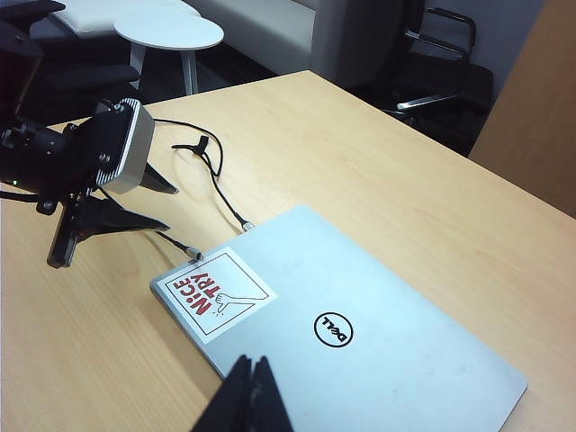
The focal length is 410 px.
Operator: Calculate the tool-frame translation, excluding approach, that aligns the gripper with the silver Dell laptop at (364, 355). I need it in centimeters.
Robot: Move 7.4 cm to the right and 24.2 cm down.
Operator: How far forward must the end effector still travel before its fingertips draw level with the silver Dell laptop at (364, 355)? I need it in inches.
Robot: 8.1 in forward.
